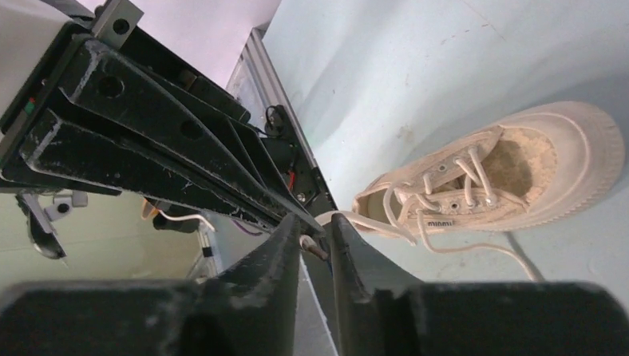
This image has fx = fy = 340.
Find the distance between the point at (256,157) and the camera. In meters, please. Return JSON. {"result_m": 0.196}
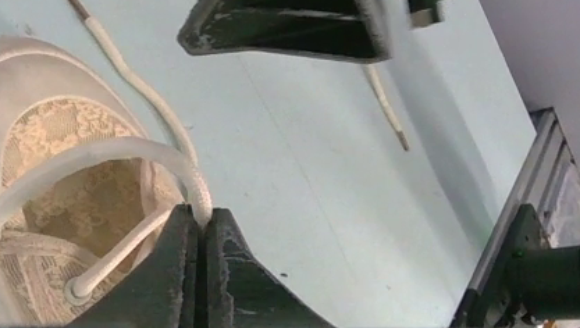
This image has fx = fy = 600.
Find the distance between the point at (200,21) and the camera. In meters, please. Return JSON. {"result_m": 0.213}
